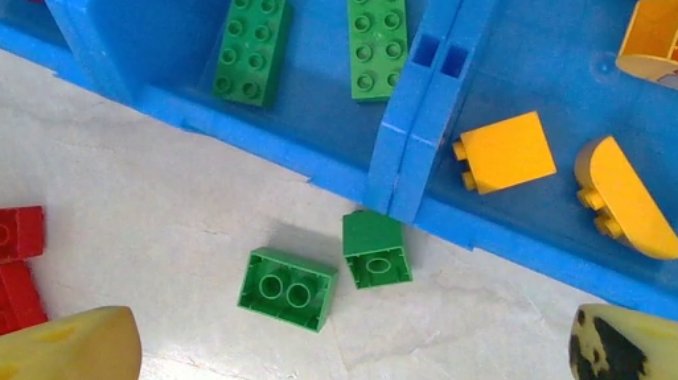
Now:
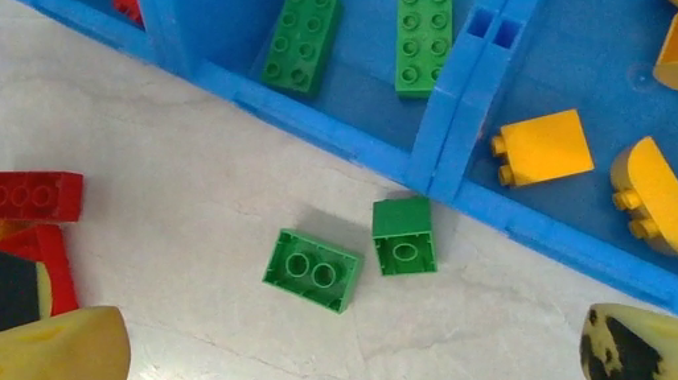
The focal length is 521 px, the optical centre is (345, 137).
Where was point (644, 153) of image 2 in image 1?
[605, 154]
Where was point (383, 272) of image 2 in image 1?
[358, 286]
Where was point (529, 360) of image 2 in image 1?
[506, 358]
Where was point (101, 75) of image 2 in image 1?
[45, 98]
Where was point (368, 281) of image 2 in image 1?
[344, 294]
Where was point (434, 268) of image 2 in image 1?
[408, 278]
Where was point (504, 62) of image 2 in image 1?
[453, 91]
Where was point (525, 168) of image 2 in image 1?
[487, 176]
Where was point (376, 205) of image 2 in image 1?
[345, 218]
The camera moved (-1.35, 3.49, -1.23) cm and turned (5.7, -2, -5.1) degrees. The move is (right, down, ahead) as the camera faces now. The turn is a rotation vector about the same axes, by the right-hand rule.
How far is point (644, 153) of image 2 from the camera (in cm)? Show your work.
Same point in image 1: (605, 154)
Lens distortion: small
Corrected for the turn = (605, 154) rotated by (-5.7, 2, 5.1) degrees = (626, 232)
Disparity in y = 232 - 153 = 79 px
Pixels from centre = 232 - 137 = 95 px
Depth = (focal length × move down - pixels from centre × move ahead) / disparity = (521 × 3.49 - 95 × (-1.23)) / 79 = (1818.29 - (-116.85)) / 79 = 1935.14 / 79 = 24.5 cm
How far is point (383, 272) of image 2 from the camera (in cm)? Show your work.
Same point in image 1: (358, 286)
Lens distortion: small
Corrected for the turn = (358, 286) rotated by (-5.7, 2, 5.1) degrees = (361, 345)
Disparity in y = 345 - 272 = 73 px
Pixels from centre = 345 - 137 = 208 px
Depth = (focal length × move down - pixels from centre × move ahead) / disparity = (521 × 3.49 - 208 × (-1.23)) / 73 = (1818.29 - (-255.84)) / 73 = 2074.13 / 73 = 28.4 cm
